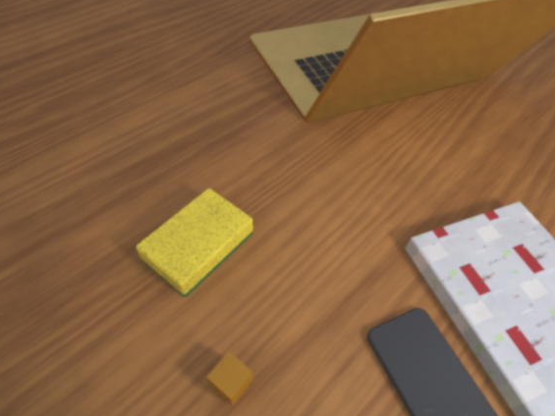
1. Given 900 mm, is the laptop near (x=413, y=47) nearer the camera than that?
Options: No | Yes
Yes
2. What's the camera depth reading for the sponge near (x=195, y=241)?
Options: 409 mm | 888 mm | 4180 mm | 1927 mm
409 mm
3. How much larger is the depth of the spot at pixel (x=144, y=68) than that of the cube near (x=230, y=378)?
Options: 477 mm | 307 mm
307 mm
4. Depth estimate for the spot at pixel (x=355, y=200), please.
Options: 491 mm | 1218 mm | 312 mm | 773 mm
491 mm
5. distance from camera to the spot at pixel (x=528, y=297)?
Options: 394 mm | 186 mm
394 mm
